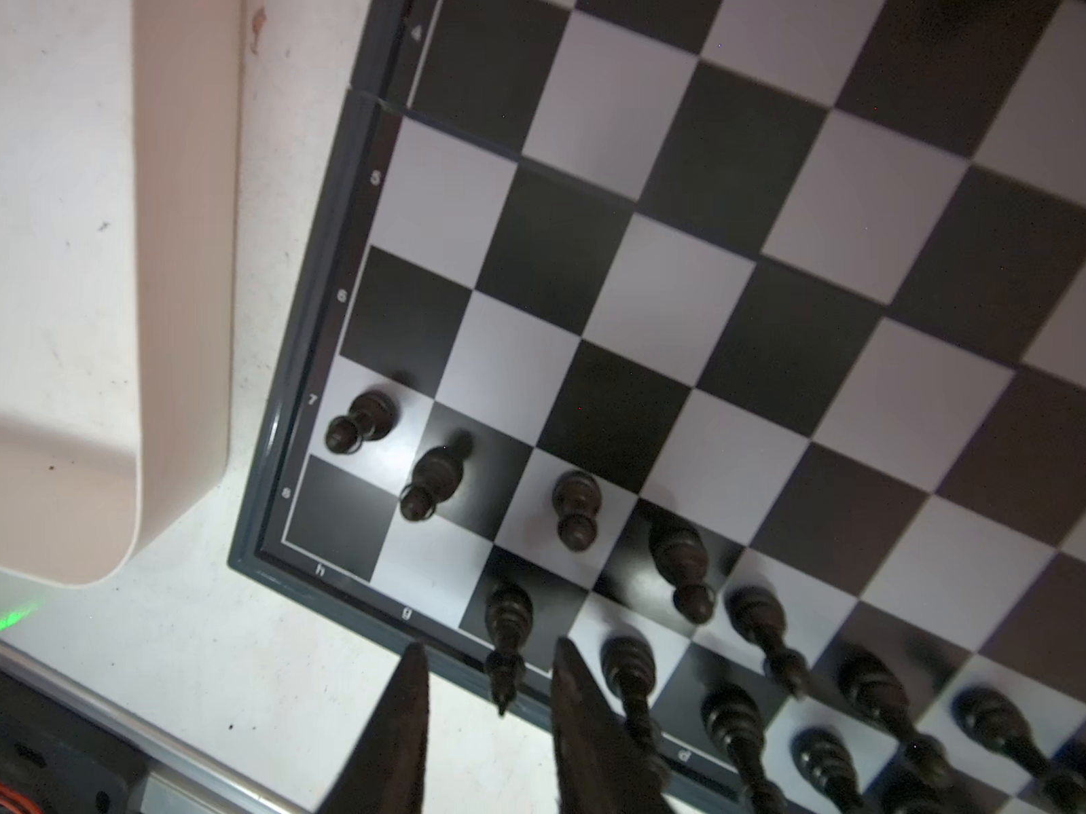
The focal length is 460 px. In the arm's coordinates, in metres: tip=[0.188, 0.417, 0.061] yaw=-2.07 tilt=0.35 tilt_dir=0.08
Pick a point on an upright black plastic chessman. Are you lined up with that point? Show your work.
Upright black plastic chessman: at (509, 612)
Going straight down, the gripper lands at: (500, 593)
Error right in the picture ≈ 0.002 m
Error up in the picture ≈ -0.004 m
Picture right, in the arm's axes = (cos(yaw), sin(yaw)) = (cos(-2.07), sin(-2.07)) = (-0.479, -0.878)
Picture up, in the arm's axes = (-sin(yaw), cos(yaw)) = (0.878, -0.479)
Move = error right · picture right + error up · picture up = 0.002 · (-0.479, -0.878) + (-0.004) · (0.878, -0.479) = (-0.004, 0.000) m
Target = tip + move = (0.188, 0.417) + (-0.004, 0.000) = (0.184, 0.417) m
Distance to move = √((-0.004)² + 0.000²) = 0.004 m
Lined up (within 0.02 m)? 0.004 < 0.02, so yes
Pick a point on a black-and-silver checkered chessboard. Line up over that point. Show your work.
Black-and-silver checkered chessboard: at (702, 282)
Going straight down, the gripper lands at: (500, 593)
Error right in the picture ≈ 0.044 m
Error up in the picture ≈ 0.073 m
Picture right, in the arm's axes = (cos(yaw), sin(yaw)) = (cos(-2.07), sin(-2.07)) = (-0.479, -0.878)
Picture up, in the arm's axes = (-sin(yaw), cos(yaw)) = (0.878, -0.479)
Move = error right · picture right + error up · picture up = 0.044 · (-0.479, -0.878) + 0.073 · (0.878, -0.479) = (0.043, -0.074) m
Target = tip + move = (0.188, 0.417) + (0.043, -0.074) = (0.231, 0.343) m
Distance to move = √(0.043² + (-0.074)²) = 0.086 m
Lined up before the move (within 0.02 m)? 0.086 ≥ 0.02, so no
